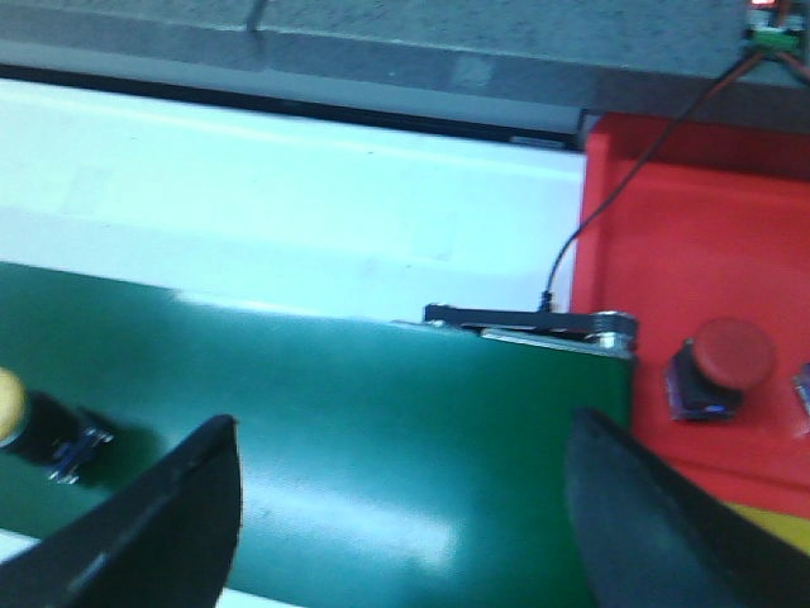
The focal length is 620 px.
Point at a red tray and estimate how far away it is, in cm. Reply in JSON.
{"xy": [704, 240], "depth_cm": 41.7}
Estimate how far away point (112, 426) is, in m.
0.331
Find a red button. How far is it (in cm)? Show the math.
Pixel: (732, 351)
Edges: (727, 386), (740, 320)
Span in pixels = √((740 − 727)² + (386 − 320)²) = 67 px
Real span ≈ 3.4 cm
Distance from the camera = focal length × real span ÷ span in pixels = 620 × 3.4 ÷ 67 = 31.5 cm
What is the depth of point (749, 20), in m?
0.366
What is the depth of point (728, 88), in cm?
36.5
